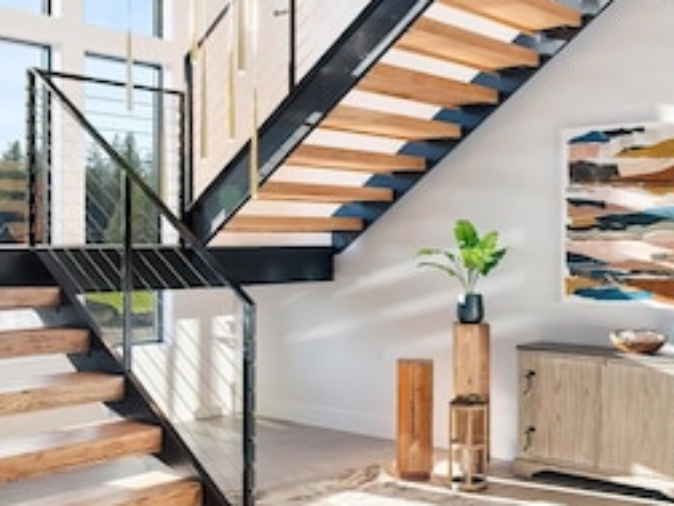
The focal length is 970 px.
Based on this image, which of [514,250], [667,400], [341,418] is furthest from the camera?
[341,418]

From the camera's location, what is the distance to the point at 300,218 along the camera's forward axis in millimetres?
6562

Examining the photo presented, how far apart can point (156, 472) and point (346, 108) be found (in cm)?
229

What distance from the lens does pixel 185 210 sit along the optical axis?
610cm

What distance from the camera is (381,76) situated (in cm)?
513

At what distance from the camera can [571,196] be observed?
5479mm

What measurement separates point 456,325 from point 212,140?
2423 millimetres

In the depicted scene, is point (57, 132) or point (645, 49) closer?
point (645, 49)

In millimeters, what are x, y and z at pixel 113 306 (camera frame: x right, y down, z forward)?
(-1554, 379, 7028)

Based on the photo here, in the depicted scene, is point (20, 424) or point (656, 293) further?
point (20, 424)

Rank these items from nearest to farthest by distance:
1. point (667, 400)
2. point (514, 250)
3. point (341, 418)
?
point (667, 400) < point (514, 250) < point (341, 418)

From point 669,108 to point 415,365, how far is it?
2.04 m

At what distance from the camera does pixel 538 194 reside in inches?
224

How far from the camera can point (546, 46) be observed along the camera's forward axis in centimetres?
550

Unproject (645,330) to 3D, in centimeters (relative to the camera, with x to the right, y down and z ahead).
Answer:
(169, 42, 513)

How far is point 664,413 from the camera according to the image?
15.7 ft

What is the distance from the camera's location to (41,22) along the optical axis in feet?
21.8

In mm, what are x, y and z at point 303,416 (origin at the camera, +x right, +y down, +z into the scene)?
(-225, 1190, 7108)

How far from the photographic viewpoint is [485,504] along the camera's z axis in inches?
194

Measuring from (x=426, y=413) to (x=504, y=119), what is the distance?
1840 mm

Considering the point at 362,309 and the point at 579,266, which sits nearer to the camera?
the point at 579,266

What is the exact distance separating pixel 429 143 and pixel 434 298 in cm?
102

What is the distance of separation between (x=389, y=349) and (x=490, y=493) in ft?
5.39
